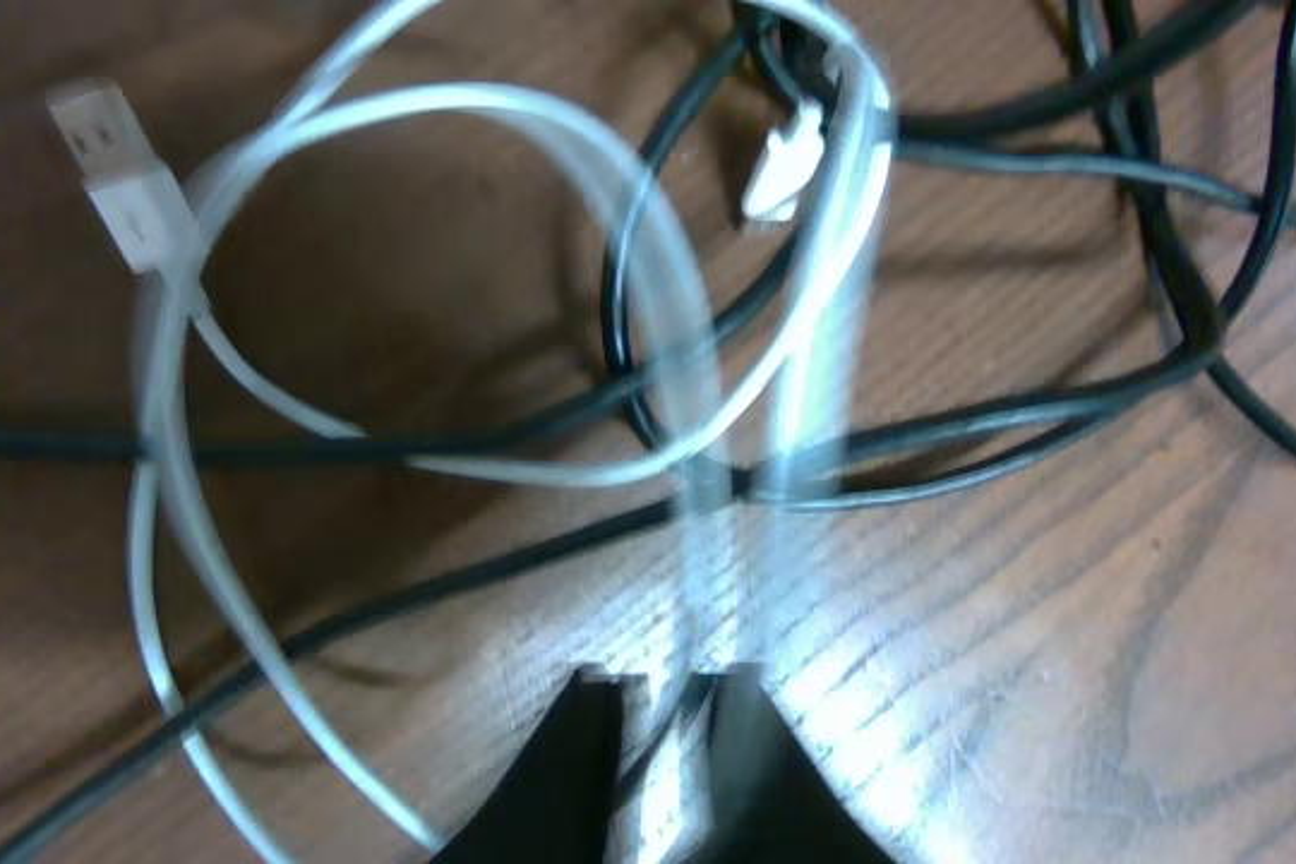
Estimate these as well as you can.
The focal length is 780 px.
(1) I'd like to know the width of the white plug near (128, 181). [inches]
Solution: 0.5 in.
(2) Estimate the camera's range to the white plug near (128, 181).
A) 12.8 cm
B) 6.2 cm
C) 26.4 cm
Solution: A
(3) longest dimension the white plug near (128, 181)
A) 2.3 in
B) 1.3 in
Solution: B
